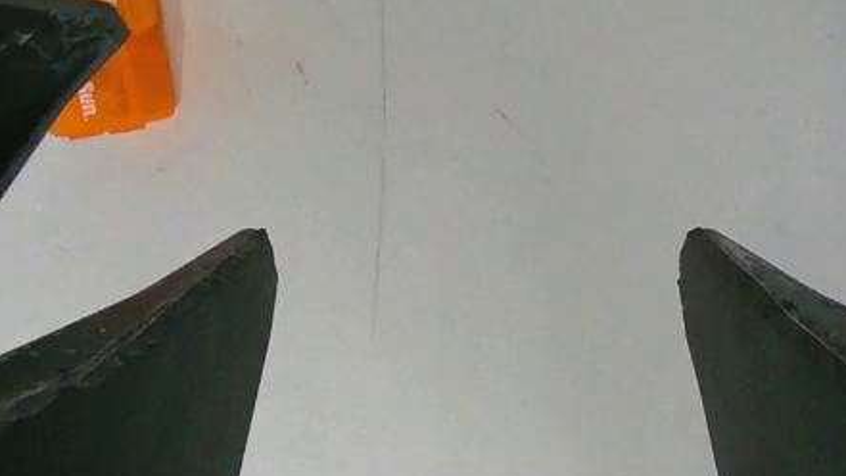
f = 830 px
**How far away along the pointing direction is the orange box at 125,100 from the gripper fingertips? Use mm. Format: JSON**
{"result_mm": 106}

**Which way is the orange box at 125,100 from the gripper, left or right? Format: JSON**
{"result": "left"}

